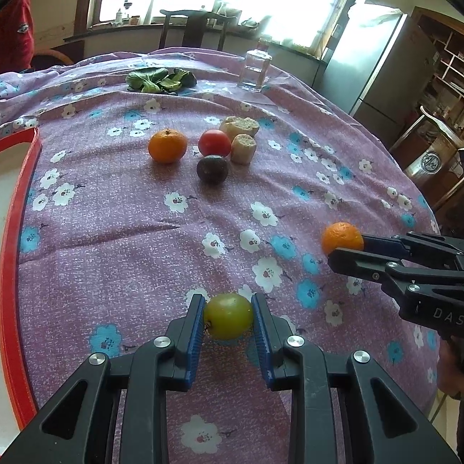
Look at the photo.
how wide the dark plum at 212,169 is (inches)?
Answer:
1.1 in
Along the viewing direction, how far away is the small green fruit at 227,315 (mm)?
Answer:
The small green fruit at 227,315 sits about 106 mm away.
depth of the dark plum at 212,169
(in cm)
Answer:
17.9 cm or so.
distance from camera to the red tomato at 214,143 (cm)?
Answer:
Around 19.5 cm.
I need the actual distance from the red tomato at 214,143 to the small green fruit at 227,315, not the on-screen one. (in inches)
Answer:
~6.3 in
